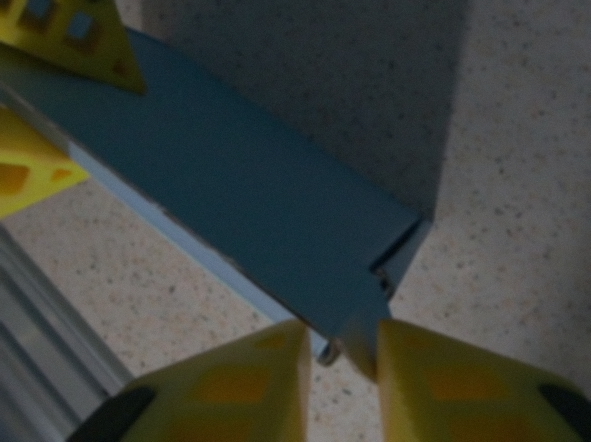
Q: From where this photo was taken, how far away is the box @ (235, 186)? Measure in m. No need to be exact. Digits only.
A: 0.13
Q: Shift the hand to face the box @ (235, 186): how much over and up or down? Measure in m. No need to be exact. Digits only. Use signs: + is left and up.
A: (+0.03, +0.01)
